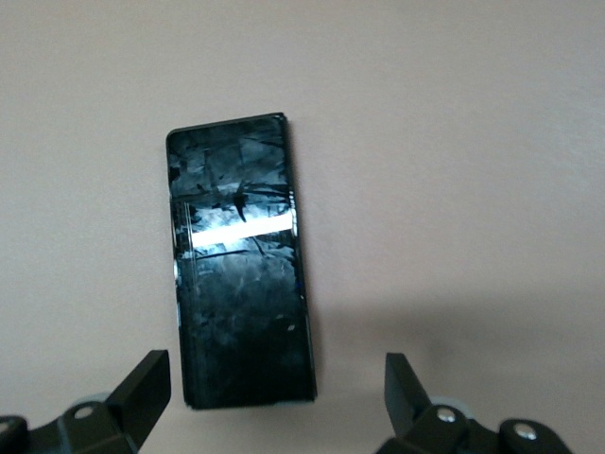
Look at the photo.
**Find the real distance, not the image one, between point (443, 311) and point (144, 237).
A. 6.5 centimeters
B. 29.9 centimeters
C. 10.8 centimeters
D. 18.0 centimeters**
D

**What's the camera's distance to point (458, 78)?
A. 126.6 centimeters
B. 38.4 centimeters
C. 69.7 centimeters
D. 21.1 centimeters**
D

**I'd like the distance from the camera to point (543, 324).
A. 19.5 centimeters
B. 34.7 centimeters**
A

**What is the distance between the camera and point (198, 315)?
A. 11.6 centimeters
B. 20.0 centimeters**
B

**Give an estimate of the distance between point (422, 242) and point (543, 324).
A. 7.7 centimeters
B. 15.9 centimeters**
A

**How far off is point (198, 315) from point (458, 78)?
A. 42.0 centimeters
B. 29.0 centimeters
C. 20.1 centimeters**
C

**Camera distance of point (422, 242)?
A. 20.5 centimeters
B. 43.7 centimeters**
A

